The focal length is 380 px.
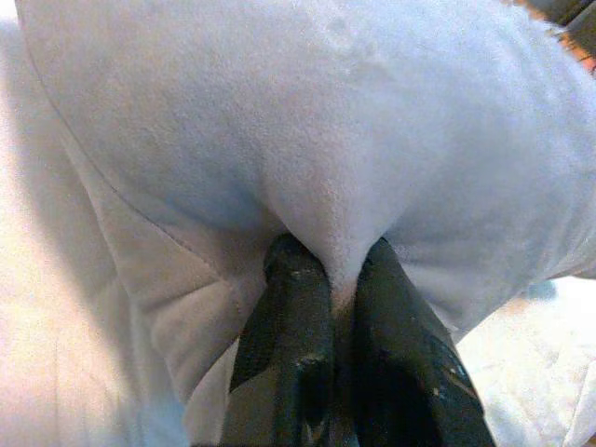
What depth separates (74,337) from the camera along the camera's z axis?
171mm

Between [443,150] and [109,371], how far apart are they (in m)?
0.167

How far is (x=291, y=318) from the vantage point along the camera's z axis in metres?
0.065

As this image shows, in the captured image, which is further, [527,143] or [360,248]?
[527,143]

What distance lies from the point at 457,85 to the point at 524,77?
3.3 centimetres

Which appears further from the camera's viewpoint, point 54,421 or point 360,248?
point 54,421

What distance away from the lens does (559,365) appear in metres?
0.338

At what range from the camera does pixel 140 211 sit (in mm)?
102

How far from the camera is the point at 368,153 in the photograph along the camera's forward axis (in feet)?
0.245

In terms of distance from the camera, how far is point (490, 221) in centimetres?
10.8

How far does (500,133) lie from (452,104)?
19 mm

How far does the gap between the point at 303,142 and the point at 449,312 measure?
7.8 cm

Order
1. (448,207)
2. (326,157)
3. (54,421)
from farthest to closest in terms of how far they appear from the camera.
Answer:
1. (54,421)
2. (448,207)
3. (326,157)

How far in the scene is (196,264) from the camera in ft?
0.339

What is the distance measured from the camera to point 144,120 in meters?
0.078

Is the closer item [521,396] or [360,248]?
[360,248]

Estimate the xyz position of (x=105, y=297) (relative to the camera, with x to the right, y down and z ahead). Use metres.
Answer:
(-0.095, 0.034, 0.185)

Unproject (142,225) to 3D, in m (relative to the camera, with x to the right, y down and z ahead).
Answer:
(-0.045, 0.000, 0.108)

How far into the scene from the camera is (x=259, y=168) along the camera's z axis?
7.7cm

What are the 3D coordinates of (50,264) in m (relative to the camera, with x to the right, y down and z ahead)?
(-0.118, 0.018, 0.180)

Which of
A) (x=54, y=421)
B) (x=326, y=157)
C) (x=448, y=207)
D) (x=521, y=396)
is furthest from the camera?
(x=521, y=396)

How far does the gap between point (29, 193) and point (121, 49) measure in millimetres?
150
